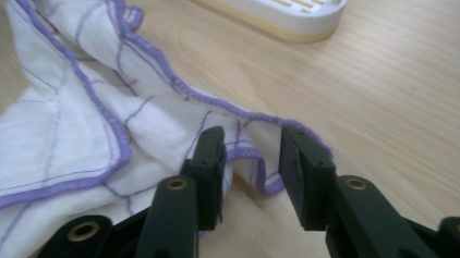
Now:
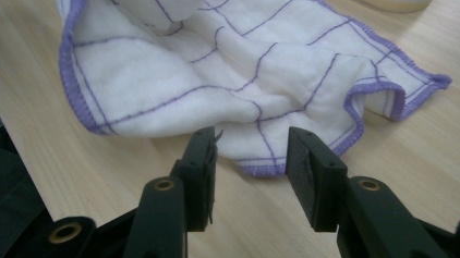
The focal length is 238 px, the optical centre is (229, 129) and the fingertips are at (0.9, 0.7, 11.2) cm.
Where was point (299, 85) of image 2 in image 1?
[168, 150]
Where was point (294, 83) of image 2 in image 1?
[163, 148]
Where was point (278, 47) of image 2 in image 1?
[149, 105]
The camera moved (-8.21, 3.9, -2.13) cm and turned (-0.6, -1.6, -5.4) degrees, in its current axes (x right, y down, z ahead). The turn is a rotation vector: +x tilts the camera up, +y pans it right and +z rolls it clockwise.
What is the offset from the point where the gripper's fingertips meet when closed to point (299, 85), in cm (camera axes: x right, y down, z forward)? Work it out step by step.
Match in image 1: (168, 150)
Lens distortion: small
Corrected for the turn = (168, 150) rotated by (0.6, 1.6, 5.4) degrees = (173, 142)
Parallax in x = 173 − 299 = -126 px
Pixels from centre = 173 − 229 = -56 px
Depth = (focal length × move right − pixels from centre × move ahead) ÷ parallax = (238 × (-8.21) − (-56) × (-2.13)) ÷ (-126) = (-1953.98 − 119.28) ÷ (-126) = -2073.26 ÷ (-126) = 16.5 cm
Right of the camera = (x − centre x) × depth ÷ focal length = (299 − 229) × 16.5 ÷ 238 = 4.9 cm
Down from the camera = (y − centre y) × depth ÷ focal length = (85 − 129) × 16.5 ÷ 238 = -3.1 cm
Offset = (right, down, depth) − fingertips = (4.9, -3.1, 16.5) − (0.9, 0.7, 11.2) = (4.0, -3.8, 5.3) cm
Between the fingers? no
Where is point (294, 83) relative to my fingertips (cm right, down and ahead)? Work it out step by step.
Match in image 1: (163, 148)
Lens distortion: small
Corrected for the turn = (163, 148) rotated by (0.6, 1.6, 5.4) degrees = (169, 139)
Parallax in x = 169 − 294 = -125 px
Pixels from centre = 169 − 229 = -60 px
Depth = (focal length × move right − pixels from centre × move ahead) ÷ parallax = (238 × (-8.21) − (-60) × (-2.13)) ÷ (-125) = (-1953.98 − 127.8) ÷ (-125) = -2081.78 ÷ (-125) = 16.7 cm
Right of the camera = (x − centre x) × depth ÷ focal length = (294 − 229) × 16.7 ÷ 238 = 4.6 cm
Down from the camera = (y − centre y) × depth ÷ focal length = (83 − 129) × 16.7 ÷ 238 = -3.2 cm
Offset = (right, down, depth) − fingertips = (4.6, -3.2, 16.7) − (0.9, 0.7, 11.2) = (3.7, -3.9, 5.5) cm
Between the fingers? no
